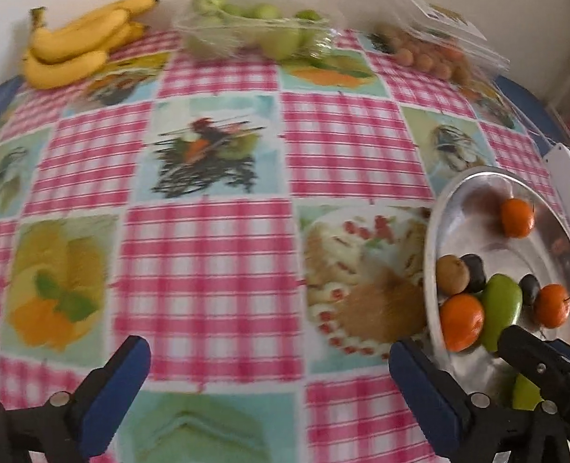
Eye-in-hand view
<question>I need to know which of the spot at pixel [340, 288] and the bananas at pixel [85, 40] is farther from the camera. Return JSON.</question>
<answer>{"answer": "bananas at pixel [85, 40]"}</answer>
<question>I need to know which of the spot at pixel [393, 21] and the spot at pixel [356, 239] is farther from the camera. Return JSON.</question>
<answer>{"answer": "spot at pixel [393, 21]"}</answer>
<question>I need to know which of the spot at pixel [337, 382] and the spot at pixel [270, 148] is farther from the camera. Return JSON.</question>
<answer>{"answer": "spot at pixel [270, 148]"}</answer>
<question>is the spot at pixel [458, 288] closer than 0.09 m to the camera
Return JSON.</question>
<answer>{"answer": false}</answer>
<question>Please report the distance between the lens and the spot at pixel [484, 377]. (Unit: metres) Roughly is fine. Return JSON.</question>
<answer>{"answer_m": 0.16}</answer>
